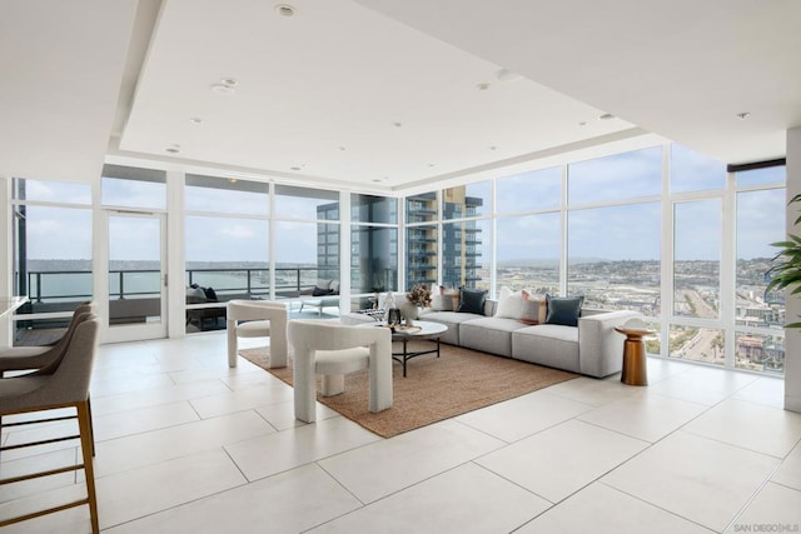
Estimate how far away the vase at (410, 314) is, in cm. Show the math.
Opposite edges: (408, 300), (408, 325)
Actual size ≈ 33.0 cm
Apparent size = 325 - 300 = 25 px
Focal length ≈ 430 px
Depth = focal length × actual size / apparent size = 430 × 33.0 / 25 = 567.6 cm
